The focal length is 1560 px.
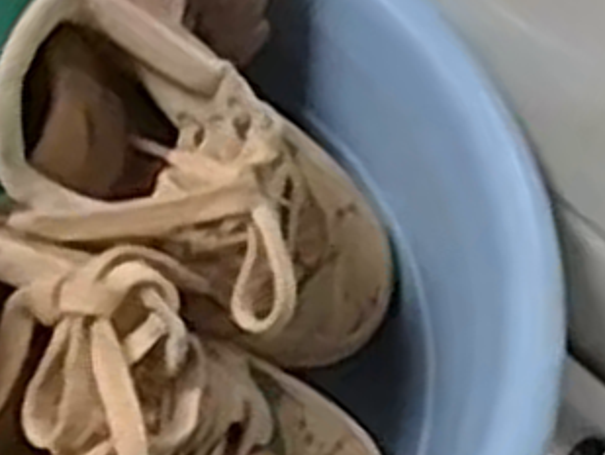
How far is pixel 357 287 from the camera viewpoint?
0.556 metres

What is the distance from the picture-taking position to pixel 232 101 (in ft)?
1.438

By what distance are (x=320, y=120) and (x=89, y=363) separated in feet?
0.699

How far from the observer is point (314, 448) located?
1.678 ft

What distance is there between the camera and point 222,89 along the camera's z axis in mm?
438

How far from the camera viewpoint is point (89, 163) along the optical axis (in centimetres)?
45.1

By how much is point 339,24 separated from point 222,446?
0.170 meters

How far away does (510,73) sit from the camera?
530mm

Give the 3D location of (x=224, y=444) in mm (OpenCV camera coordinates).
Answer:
(-24, 67, 481)

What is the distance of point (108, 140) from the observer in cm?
45.8

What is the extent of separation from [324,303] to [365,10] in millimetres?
105

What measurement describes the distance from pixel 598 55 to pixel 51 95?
179 mm

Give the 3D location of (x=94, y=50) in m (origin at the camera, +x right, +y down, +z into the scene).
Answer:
(-0.060, -0.051, 0.456)

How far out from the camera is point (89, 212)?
0.408 meters

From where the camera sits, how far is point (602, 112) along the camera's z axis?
51.9cm

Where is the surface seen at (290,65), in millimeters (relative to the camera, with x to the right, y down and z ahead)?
(-4, -61, 589)

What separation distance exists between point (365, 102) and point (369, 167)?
25 millimetres
